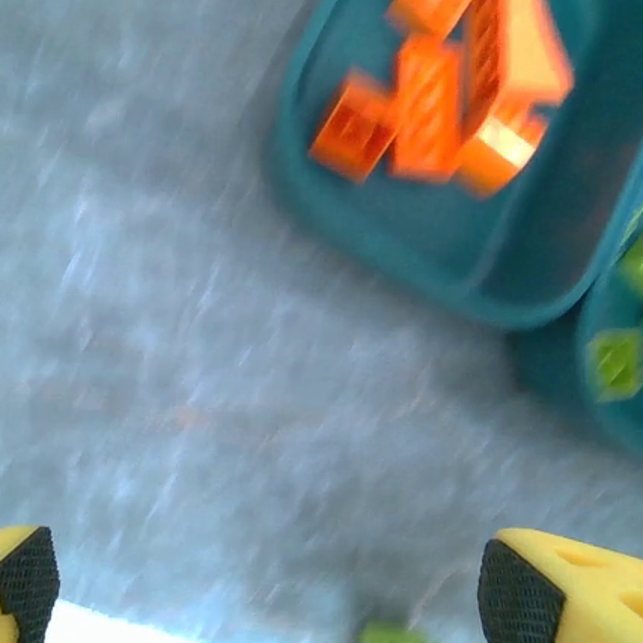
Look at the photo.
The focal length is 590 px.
Question: Measure the sideways offset of the orange-filled container @ (419, 238) from the jaws. A rough figure will do.
Answer: 3 inches to the right

Question: From the tips of the fingers, how far forward along the approach axis is the orange-filled container @ (419, 238)? A rough figure will do.
Answer: 9 inches

